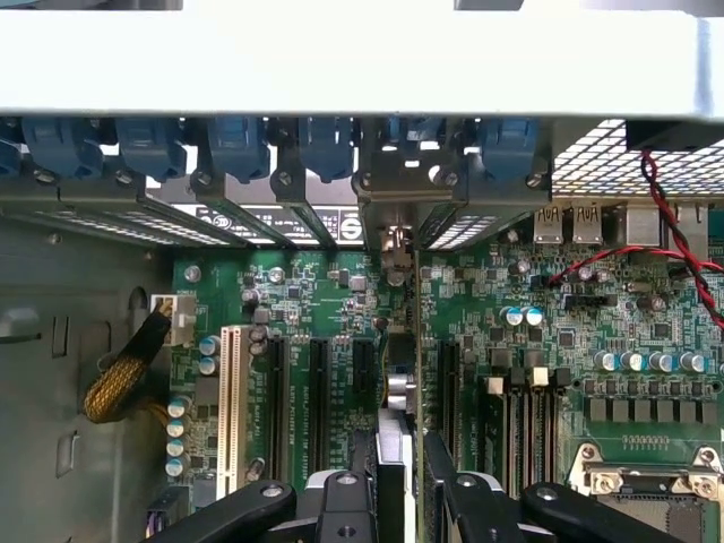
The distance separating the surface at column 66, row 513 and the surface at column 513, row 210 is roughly 183mm.
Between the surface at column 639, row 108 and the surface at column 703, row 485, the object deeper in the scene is the surface at column 703, row 485.
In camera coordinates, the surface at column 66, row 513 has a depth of 158mm.
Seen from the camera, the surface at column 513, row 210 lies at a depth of 116mm.
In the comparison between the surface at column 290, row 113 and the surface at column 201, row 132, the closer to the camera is the surface at column 290, row 113.
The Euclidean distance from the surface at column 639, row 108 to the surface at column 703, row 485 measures 219mm.
